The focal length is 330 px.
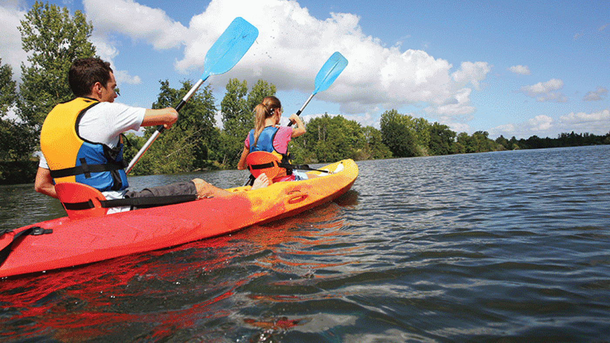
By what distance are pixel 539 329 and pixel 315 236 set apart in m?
2.09

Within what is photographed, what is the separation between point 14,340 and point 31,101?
27.7 m

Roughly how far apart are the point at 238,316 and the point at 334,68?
7012 millimetres

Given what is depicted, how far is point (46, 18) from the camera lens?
73.3 ft

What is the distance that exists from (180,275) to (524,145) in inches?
3451

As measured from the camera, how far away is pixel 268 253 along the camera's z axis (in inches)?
110

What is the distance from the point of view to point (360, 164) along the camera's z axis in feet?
89.5

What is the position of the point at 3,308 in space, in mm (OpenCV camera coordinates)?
(-1850, 841, 2010)

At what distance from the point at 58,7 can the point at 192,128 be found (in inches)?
637

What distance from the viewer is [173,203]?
3277mm

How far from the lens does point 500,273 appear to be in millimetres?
2119

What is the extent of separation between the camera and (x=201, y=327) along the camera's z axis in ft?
5.26

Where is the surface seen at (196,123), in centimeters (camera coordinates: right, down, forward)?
(-1275, -559, 3838)

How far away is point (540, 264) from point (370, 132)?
192 ft

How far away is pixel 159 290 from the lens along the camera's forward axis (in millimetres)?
2123

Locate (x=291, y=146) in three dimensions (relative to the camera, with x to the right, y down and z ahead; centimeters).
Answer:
(-181, -331, 4322)

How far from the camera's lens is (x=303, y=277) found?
2182 millimetres

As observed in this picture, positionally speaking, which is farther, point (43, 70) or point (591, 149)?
point (591, 149)

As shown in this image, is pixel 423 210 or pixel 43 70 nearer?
pixel 423 210

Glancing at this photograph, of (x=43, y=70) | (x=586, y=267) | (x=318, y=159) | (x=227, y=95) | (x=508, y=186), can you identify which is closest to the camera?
(x=586, y=267)

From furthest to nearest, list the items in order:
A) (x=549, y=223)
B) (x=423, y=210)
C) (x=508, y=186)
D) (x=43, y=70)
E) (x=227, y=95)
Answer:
(x=227, y=95)
(x=43, y=70)
(x=508, y=186)
(x=423, y=210)
(x=549, y=223)

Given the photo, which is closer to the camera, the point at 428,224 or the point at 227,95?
the point at 428,224

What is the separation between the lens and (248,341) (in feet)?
4.82
